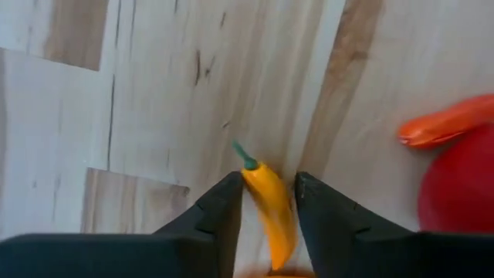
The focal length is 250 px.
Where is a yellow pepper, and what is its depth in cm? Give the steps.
Pixel: (266, 188)
Endpoints: (257, 205), (288, 195)
Span in pixels = sqrt((288 - 257)^2 + (205 - 195)^2) = 33 px
Real span: about 1.4 cm
Depth = focal length * real span / span in pixels = 250 * 1.4 / 33 = 10.6 cm
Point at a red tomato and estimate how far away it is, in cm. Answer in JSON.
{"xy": [457, 190], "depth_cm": 8.4}
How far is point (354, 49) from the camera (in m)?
0.102
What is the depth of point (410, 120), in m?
0.107
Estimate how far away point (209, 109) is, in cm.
10.2
